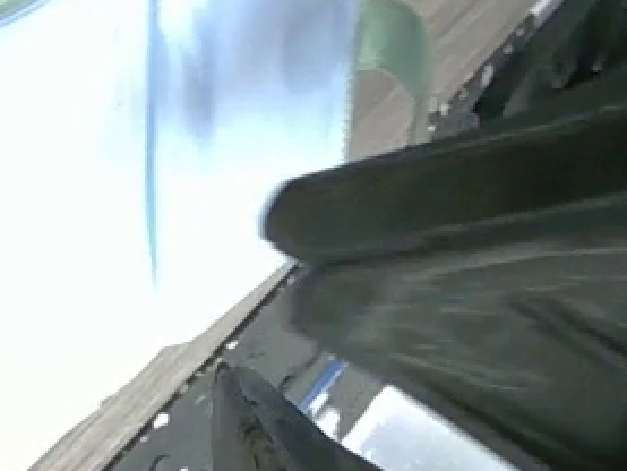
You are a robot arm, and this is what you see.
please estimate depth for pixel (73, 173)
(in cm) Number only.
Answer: 17.2
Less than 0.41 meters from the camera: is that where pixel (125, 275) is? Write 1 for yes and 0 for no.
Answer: 1
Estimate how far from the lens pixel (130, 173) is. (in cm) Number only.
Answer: 18.8
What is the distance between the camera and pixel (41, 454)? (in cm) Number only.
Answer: 19.8
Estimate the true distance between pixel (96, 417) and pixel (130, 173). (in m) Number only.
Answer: 0.065
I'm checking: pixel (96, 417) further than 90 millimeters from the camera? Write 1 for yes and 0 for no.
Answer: 1
